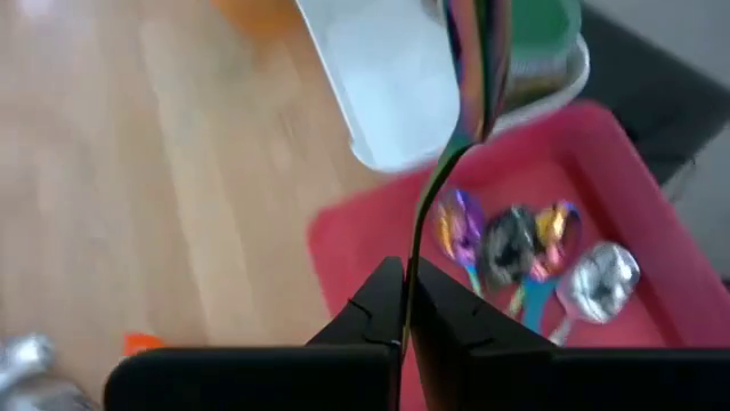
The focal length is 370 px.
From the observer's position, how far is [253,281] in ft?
0.952

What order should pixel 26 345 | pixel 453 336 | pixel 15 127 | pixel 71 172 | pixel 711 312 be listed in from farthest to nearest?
pixel 15 127 → pixel 71 172 → pixel 26 345 → pixel 711 312 → pixel 453 336

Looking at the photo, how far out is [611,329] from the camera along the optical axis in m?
0.230

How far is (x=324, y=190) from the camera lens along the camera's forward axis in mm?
299

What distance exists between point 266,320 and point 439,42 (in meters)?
0.266

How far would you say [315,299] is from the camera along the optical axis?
277 millimetres

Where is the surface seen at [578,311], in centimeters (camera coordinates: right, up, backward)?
(13.2, -6.4, -22.6)

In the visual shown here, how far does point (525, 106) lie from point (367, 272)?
0.502ft

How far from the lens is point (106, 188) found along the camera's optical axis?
0.341m

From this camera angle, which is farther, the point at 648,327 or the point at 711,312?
the point at 648,327

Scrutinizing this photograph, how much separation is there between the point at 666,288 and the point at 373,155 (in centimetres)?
20.5

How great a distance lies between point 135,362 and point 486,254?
0.756ft

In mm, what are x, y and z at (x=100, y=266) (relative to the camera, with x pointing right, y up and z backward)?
(-234, -51, -321)

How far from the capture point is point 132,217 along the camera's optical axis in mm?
327

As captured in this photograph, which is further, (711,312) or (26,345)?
(26,345)

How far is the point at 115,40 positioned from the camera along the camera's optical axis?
15.34 inches

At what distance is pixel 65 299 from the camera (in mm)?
319
